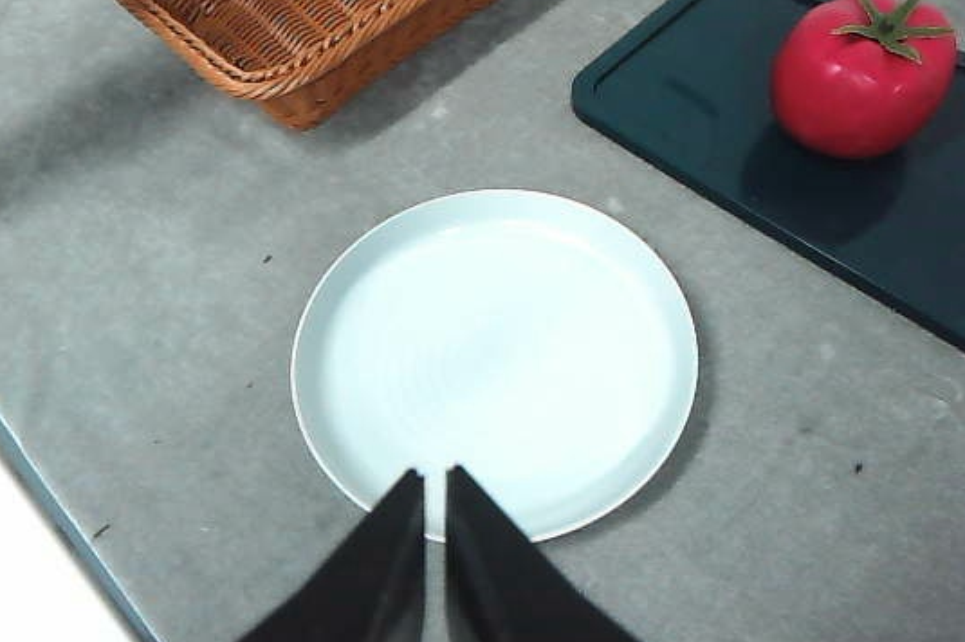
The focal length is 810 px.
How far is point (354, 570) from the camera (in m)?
0.09
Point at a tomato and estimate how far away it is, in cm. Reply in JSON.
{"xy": [863, 71], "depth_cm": 37.0}
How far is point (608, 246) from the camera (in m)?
0.40
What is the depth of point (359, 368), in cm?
39.4
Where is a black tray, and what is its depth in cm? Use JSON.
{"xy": [899, 224], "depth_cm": 39.3}
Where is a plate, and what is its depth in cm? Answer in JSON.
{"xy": [498, 332], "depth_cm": 39.4}
